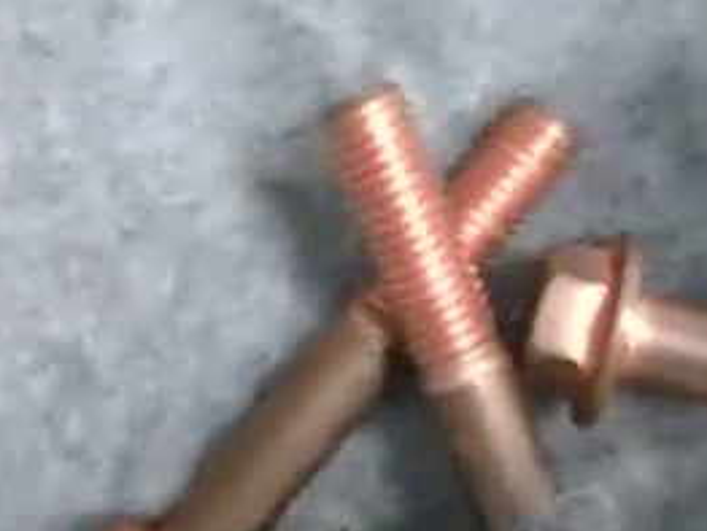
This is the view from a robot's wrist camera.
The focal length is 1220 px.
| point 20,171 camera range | 143 mm |
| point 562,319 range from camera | 120 mm |
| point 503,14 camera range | 131 mm |
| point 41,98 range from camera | 142 mm |
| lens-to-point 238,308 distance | 140 mm |
